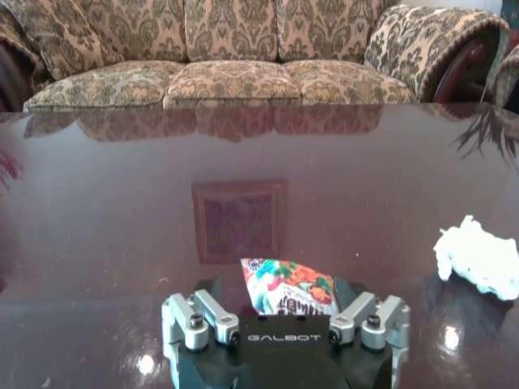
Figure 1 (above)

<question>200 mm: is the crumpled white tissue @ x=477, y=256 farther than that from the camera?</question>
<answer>yes</answer>
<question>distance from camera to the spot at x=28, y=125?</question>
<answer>approximately 653 mm</answer>
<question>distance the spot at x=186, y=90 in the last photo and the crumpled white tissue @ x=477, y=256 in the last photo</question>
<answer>approximately 1034 mm</answer>
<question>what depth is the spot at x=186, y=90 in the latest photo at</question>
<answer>approximately 1080 mm</answer>
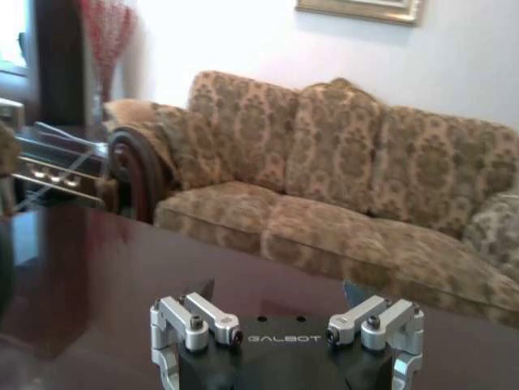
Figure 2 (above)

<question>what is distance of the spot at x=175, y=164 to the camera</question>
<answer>approximately 1412 mm</answer>
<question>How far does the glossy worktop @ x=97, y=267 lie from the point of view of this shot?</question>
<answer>approximately 646 mm</answer>
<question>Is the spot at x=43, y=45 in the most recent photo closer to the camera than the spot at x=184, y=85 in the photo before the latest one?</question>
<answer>no</answer>
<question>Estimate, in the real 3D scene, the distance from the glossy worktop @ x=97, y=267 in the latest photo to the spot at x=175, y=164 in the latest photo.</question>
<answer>approximately 812 mm</answer>
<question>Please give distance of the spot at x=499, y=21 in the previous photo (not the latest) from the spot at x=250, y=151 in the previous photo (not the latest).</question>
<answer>approximately 1196 mm</answer>
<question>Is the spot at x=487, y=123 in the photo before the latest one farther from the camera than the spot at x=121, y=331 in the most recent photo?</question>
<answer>yes</answer>
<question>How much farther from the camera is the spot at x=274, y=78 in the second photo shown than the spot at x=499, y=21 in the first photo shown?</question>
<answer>955 mm</answer>
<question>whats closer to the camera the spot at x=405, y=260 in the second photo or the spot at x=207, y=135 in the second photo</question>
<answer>the spot at x=405, y=260 in the second photo</answer>
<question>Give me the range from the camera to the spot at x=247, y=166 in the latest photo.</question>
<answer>approximately 1771 mm</answer>
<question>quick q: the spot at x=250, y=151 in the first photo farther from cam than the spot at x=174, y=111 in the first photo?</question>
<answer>no</answer>
